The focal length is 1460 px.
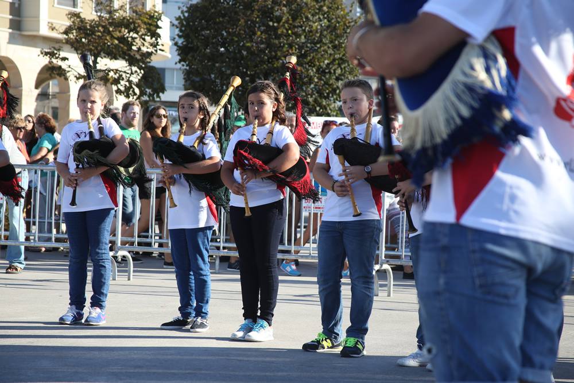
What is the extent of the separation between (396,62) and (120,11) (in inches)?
1568

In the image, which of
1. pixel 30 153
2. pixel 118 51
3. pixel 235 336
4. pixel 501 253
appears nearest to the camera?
pixel 501 253

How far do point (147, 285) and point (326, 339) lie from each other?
21.0 ft

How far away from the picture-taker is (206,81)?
39166 millimetres

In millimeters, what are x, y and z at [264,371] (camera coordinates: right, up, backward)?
(-136, -1102, -8931)

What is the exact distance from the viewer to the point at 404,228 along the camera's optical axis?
17268 millimetres

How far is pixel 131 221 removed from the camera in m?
20.1

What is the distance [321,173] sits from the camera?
34.3 feet

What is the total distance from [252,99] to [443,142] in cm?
761

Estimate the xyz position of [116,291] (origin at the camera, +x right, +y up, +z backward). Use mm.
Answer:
(-1783, -1049, -15205)

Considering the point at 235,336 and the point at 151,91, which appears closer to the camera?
the point at 235,336

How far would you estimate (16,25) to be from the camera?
52384 millimetres

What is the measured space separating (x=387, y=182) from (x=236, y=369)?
1.93m

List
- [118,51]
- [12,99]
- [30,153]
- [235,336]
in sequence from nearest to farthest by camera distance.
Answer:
[235,336]
[12,99]
[30,153]
[118,51]

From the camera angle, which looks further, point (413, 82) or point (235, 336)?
point (235, 336)

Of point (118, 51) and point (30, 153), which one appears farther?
point (118, 51)

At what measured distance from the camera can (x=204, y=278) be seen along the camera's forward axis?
11.5m

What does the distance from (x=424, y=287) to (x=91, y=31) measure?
36.6 metres

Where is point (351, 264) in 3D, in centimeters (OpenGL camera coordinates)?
(44, -51, -1010)

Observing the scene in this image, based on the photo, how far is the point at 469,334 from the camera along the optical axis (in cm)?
349

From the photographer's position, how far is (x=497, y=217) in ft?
11.7

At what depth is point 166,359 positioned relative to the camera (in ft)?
30.9

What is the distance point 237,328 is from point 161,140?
5.37ft
